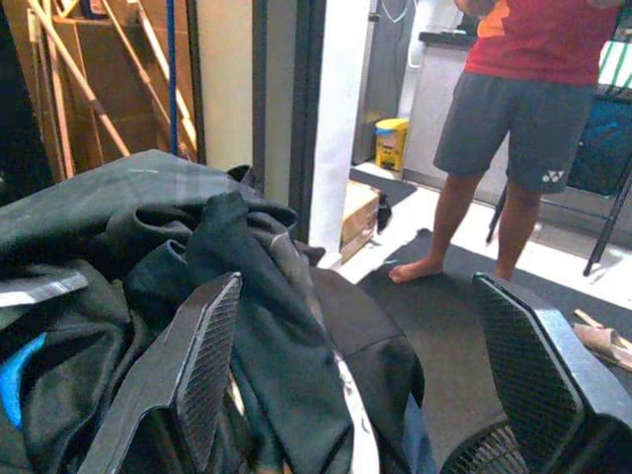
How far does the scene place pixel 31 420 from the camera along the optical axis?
15.6cm

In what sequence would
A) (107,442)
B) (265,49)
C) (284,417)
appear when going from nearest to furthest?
1. (107,442)
2. (284,417)
3. (265,49)

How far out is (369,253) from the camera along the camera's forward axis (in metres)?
1.39

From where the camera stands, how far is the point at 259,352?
187 mm

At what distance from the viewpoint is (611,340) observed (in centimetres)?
108.6

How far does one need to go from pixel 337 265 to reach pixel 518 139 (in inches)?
24.66

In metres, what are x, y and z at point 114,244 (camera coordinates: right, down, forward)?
(-0.105, 0.006, 0.205)

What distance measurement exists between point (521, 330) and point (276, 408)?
0.13m

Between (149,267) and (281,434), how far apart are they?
0.335 ft

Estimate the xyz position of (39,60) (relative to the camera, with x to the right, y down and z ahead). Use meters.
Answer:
(-0.745, -0.463, 1.056)

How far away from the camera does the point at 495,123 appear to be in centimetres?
103.4

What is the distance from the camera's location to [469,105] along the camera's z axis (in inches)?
41.59

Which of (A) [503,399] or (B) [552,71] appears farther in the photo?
(B) [552,71]

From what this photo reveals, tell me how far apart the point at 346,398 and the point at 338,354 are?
0.083ft

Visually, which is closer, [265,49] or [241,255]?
[241,255]

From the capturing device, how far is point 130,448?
0.06 m

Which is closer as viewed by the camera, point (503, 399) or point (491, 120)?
point (503, 399)

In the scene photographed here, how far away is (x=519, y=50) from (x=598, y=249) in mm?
753

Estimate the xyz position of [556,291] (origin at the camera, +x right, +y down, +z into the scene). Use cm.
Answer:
(77.3, 18.9, 126.5)

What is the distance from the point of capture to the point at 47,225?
20.0 cm

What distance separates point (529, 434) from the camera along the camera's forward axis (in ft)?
0.26

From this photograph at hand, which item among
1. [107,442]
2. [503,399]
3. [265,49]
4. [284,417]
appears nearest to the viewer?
[107,442]

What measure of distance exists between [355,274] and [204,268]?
1116mm
